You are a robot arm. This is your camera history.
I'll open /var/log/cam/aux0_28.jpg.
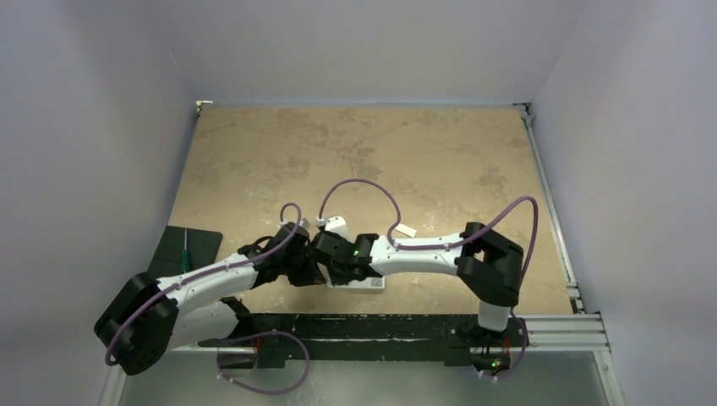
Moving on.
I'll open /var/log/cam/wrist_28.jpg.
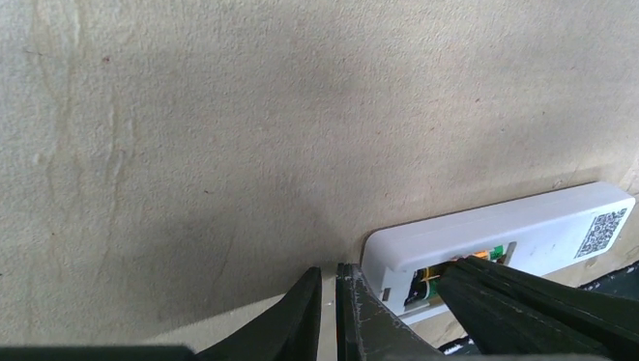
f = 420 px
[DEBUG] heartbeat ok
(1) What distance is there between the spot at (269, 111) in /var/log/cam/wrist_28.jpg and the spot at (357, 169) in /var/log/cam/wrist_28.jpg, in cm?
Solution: 3.7 centimeters
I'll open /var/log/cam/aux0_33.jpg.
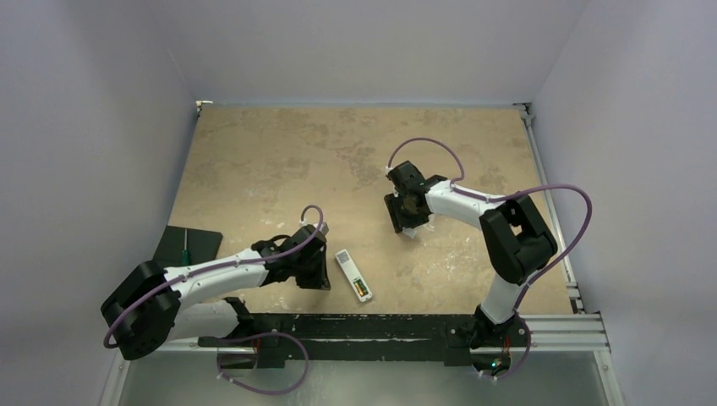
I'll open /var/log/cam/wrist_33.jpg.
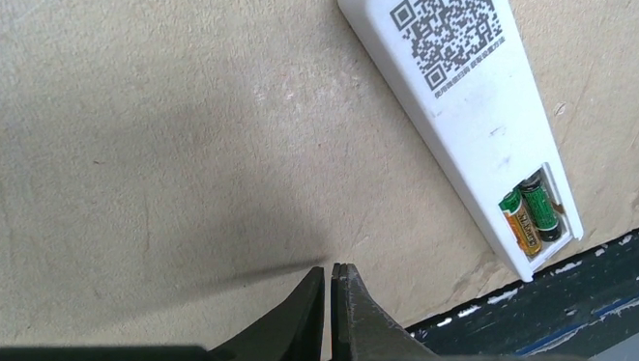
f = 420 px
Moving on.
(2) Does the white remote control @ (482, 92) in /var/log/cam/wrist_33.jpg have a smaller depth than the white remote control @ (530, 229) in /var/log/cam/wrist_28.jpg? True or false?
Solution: True
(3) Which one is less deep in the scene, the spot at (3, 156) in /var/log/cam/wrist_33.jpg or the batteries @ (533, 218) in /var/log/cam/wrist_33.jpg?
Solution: The spot at (3, 156) in /var/log/cam/wrist_33.jpg
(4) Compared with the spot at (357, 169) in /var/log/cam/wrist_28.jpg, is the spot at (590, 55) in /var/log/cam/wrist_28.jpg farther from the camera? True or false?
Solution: True
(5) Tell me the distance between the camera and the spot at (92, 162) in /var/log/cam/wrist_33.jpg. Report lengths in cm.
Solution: 11.3 centimeters
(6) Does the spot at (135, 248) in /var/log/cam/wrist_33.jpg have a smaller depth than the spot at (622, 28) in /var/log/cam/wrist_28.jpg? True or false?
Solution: True
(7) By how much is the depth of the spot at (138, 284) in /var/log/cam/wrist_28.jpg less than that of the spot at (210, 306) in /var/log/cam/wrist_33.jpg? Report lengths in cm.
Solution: 2.9 centimeters
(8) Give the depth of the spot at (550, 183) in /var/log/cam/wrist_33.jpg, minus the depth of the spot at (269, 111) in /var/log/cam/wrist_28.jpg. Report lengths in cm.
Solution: 3.9 centimeters
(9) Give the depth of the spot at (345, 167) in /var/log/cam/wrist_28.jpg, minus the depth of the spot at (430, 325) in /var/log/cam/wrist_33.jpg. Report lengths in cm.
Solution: -6.9 centimeters
